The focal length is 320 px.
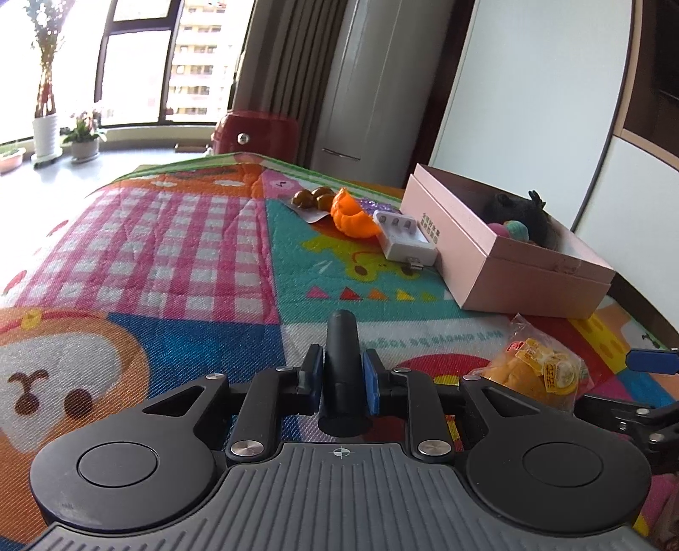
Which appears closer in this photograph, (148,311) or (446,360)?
(148,311)

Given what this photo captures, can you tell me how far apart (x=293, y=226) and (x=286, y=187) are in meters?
0.10

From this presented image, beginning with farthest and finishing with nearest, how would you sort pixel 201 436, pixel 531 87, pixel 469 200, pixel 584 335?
pixel 531 87, pixel 469 200, pixel 584 335, pixel 201 436

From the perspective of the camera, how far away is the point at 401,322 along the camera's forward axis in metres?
0.21

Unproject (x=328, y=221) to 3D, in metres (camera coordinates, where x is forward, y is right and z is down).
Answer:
(0.314, -0.014, -0.058)

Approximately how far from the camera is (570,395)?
0.423 ft

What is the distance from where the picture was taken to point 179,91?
7.018ft

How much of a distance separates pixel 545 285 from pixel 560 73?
1.500 feet

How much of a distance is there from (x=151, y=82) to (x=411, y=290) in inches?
116.96

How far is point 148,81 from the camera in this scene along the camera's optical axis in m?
1.96

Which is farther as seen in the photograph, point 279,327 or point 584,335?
point 584,335

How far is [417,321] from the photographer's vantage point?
0.700 ft

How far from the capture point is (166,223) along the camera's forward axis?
240mm

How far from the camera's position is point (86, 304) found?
0.14 m

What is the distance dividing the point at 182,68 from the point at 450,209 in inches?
112.94

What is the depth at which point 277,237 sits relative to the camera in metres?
0.27

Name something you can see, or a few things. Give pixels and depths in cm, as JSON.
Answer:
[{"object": "colourful play mat", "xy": [178, 237], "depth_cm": 22.8}, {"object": "wrapped yellow pastry packet", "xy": [534, 368], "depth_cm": 13.6}, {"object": "black cylinder", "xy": [341, 334], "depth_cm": 15.0}, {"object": "white battery charger", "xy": [405, 235], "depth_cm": 29.4}, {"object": "red stool", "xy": [254, 131], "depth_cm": 74.6}, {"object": "orange toy", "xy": [352, 211], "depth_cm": 28.9}]

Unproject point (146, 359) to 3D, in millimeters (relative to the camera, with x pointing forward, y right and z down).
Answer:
(134, -98, 40)
